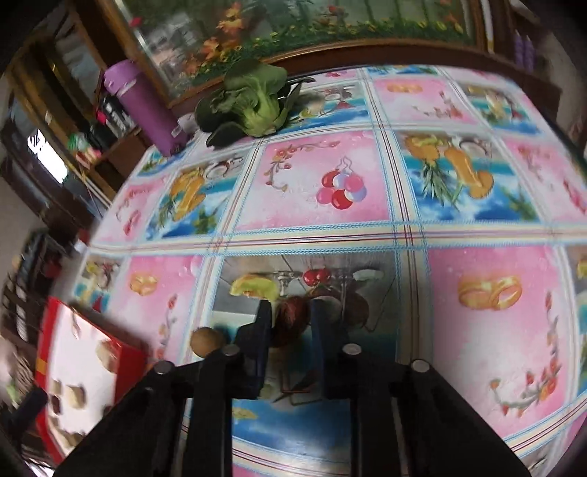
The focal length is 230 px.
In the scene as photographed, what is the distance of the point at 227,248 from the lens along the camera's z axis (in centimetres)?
17.8

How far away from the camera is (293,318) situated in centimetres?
11.6

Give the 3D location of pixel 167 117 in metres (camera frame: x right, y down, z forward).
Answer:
(-0.221, -0.235, 0.310)

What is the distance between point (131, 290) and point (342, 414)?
0.740 feet

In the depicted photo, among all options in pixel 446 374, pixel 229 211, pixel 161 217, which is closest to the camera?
pixel 446 374

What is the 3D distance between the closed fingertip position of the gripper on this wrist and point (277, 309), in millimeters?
9

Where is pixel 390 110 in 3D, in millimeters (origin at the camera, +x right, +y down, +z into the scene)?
(123, -170, 223)

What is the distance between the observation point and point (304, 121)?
25.8cm

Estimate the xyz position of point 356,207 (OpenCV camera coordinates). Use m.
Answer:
(0.048, -0.030, 0.161)

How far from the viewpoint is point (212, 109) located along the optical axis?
0.211 meters

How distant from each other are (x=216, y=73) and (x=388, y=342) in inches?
51.55

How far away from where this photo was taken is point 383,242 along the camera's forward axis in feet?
0.455

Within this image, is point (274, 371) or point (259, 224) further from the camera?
point (259, 224)

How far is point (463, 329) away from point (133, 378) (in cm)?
23.3

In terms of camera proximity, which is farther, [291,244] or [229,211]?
[229,211]

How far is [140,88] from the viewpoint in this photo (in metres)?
0.241

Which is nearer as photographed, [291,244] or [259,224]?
[291,244]

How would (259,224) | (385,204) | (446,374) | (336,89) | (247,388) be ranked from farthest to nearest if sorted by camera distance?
(336,89) > (259,224) > (385,204) > (446,374) > (247,388)

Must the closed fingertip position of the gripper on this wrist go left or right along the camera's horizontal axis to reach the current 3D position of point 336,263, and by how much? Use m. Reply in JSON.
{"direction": "right", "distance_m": 0.028}

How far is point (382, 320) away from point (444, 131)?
0.212 m

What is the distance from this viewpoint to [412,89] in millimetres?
232

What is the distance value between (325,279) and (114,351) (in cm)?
18.3

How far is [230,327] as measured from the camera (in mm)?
140

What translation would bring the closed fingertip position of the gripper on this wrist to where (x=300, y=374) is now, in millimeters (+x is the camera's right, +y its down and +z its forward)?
(4, 34, -17)

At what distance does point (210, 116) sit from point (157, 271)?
18.5 cm

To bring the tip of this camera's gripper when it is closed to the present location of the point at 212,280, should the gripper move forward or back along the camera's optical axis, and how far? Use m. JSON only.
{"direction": "forward", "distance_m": 0.037}

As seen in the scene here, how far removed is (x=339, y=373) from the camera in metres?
0.069
